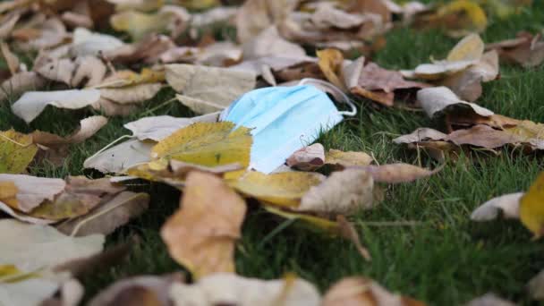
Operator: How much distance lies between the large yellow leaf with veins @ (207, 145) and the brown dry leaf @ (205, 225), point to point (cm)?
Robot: The straight-line distance between the large yellow leaf with veins @ (207, 145) and the brown dry leaf @ (205, 225) is 13.6 centimeters.
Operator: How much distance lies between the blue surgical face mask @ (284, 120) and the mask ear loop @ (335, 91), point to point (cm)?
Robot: The straight-line distance between the blue surgical face mask @ (284, 120) and the mask ear loop @ (335, 91) is 12.2 centimeters.
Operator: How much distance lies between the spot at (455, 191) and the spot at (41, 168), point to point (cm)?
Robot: The straight-line distance between the spot at (455, 191) and the spot at (41, 168) is 38.9 centimeters.
